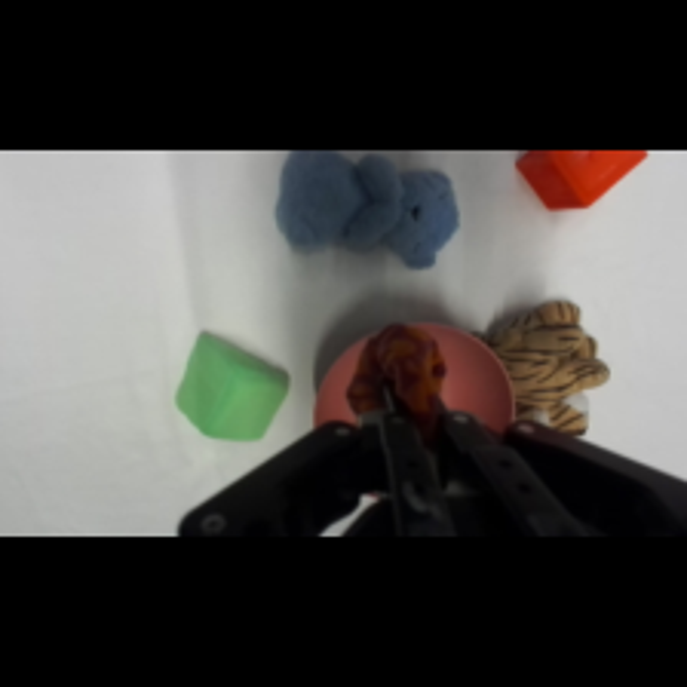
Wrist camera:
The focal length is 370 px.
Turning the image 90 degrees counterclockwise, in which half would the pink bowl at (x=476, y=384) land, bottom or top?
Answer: top
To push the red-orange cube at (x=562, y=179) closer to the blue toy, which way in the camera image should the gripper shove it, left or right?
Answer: left
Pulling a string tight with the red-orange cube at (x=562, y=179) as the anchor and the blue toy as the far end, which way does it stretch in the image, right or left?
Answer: left
